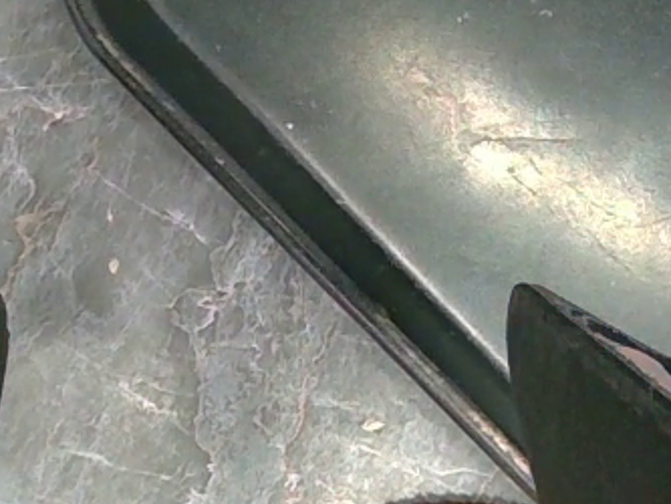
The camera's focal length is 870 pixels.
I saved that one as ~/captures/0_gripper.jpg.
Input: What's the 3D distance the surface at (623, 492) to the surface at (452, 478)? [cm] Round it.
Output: The vector from the surface at (623, 492) to the surface at (452, 478) has a length of 12 centimeters.
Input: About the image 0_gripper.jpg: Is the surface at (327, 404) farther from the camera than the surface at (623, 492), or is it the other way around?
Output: Measured from the camera, the farther of the surface at (327, 404) and the surface at (623, 492) is the surface at (327, 404).
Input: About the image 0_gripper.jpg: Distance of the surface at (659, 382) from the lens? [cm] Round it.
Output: The camera's distance to the surface at (659, 382) comes out to 10 centimeters.
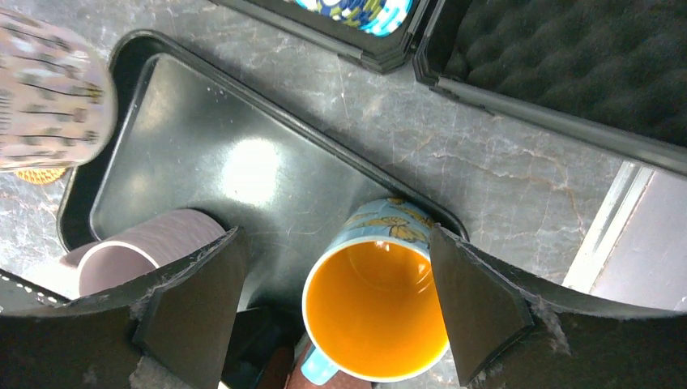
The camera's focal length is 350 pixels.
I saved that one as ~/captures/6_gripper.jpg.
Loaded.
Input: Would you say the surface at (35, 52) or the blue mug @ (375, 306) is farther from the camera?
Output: Of the surface at (35, 52) and the blue mug @ (375, 306), the one farther from the camera is the blue mug @ (375, 306).
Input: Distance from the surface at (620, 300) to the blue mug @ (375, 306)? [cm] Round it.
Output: As the crow flies, the blue mug @ (375, 306) to the surface at (620, 300) is 20 centimeters.
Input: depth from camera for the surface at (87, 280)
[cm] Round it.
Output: The distance between the lens and the surface at (87, 280) is 27 centimeters.
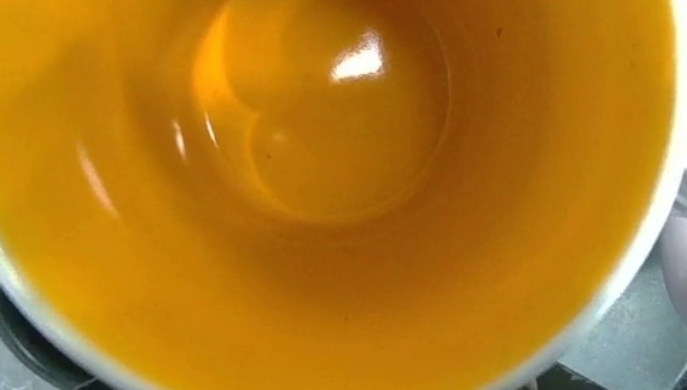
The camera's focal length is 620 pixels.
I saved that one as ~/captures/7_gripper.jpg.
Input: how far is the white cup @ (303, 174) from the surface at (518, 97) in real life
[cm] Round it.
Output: The vector from the surface at (518, 97) to the white cup @ (303, 174) has a length of 6 centimeters.
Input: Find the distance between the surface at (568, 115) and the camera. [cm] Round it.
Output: Measured from the camera, the surface at (568, 115) is 9 centimeters away.
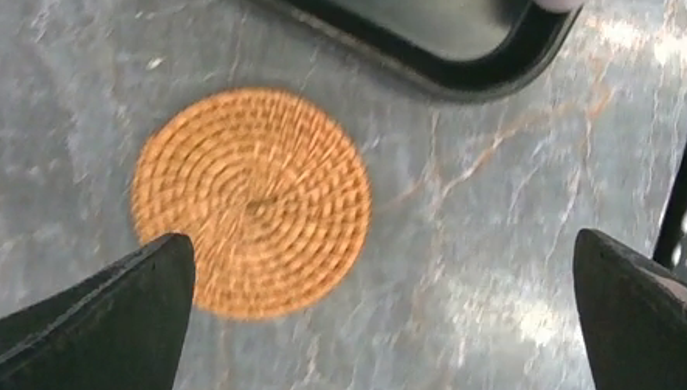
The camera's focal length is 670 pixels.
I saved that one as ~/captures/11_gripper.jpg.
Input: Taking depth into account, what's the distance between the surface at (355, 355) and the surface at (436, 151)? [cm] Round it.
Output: Going straight from the surface at (355, 355) to the surface at (436, 151) covers 10 centimeters.
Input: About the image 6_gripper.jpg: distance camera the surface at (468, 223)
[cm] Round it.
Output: Looking through the camera, the surface at (468, 223) is about 28 centimeters away.
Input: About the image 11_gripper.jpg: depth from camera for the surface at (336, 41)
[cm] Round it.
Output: Relative to the camera, the surface at (336, 41) sits at a depth of 26 centimeters.
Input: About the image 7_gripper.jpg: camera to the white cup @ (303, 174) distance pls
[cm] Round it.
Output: Looking through the camera, the white cup @ (303, 174) is about 15 centimeters away.
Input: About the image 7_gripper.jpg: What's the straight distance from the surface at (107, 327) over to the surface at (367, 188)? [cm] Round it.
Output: A straight line from the surface at (107, 327) to the surface at (367, 188) would be 9 centimeters long.
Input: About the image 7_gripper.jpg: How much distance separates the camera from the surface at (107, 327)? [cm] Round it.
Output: The surface at (107, 327) has a depth from the camera of 7 centimeters.
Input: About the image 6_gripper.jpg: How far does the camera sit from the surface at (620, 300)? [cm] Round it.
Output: As far as I can tell, the surface at (620, 300) is 28 centimeters from the camera.
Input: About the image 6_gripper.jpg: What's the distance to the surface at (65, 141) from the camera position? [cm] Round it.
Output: Measured from the camera, the surface at (65, 141) is 19 centimeters away.
